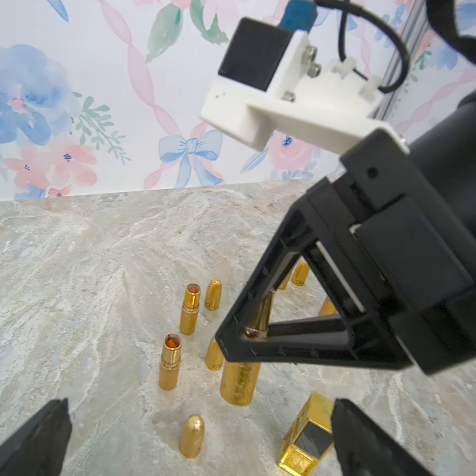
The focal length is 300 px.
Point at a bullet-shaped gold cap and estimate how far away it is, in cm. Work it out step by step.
Pixel: (214, 288)
Opposite edges: (211, 310), (216, 278)
Apparent size = sqrt((216 - 211)**2 + (310 - 278)**2) = 32 px
True size ~ 4.1 cm
Distance from the camera = focal length * true size / apparent size = 300 * 4.1 / 32 = 38.4 cm
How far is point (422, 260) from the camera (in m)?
0.077
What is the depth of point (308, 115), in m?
0.118
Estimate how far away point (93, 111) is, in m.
0.510
